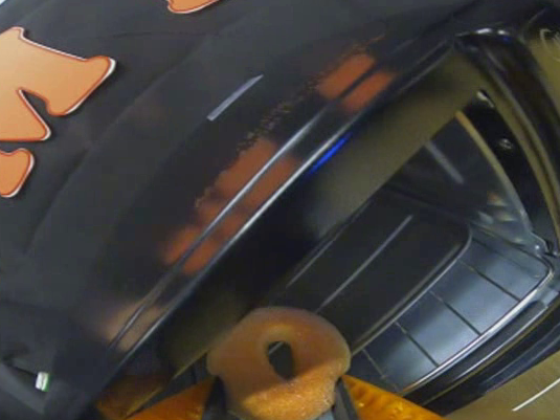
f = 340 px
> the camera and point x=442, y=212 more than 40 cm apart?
no
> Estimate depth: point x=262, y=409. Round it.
11 cm
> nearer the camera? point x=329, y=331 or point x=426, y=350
point x=329, y=331
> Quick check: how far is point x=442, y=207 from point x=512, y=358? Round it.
11 cm
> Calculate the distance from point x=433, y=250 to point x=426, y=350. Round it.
7 cm
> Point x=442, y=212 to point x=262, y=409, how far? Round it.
16 cm
